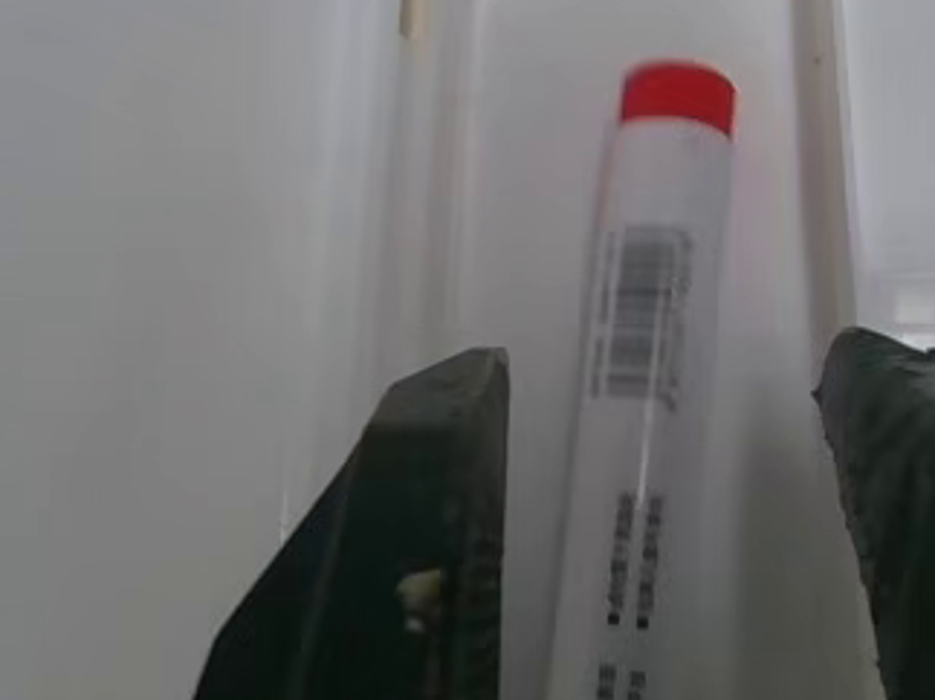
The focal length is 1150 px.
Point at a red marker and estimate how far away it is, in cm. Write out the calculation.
Pixel: (646, 423)
Edge pixels: (565, 512), (689, 524)
Size in the image = √((689 - 565)² + (524 - 512)²) = 125 px
Physical size ≈ 1.3 cm
Distance = focal length × physical size / size in the image = 1150 × 1.3 / 125 = 12.0 cm
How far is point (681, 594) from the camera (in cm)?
11.4
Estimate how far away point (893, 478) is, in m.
0.088
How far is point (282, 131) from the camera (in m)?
0.127
